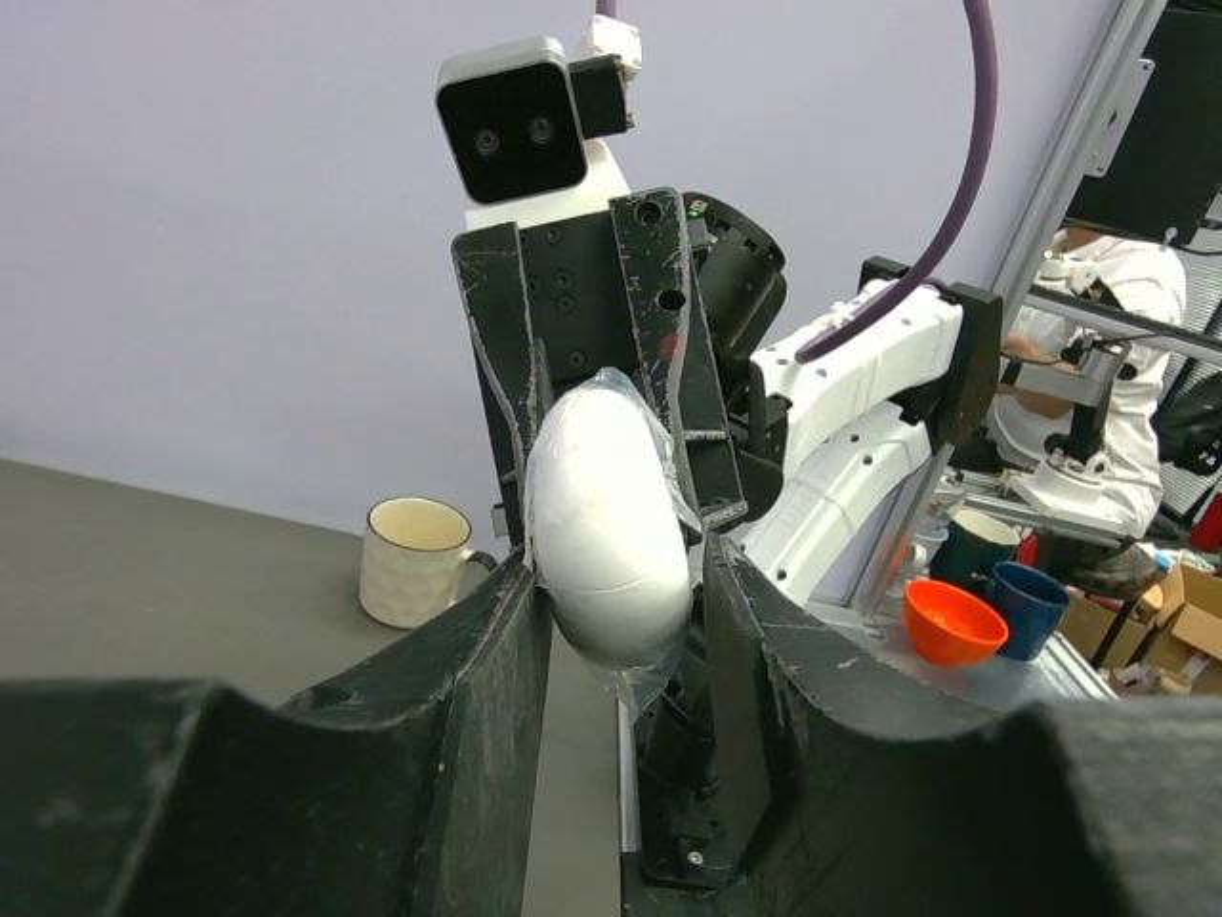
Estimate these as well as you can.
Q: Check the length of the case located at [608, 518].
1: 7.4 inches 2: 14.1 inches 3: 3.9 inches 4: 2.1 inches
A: 4
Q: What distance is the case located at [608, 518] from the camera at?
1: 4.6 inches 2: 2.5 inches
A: 1
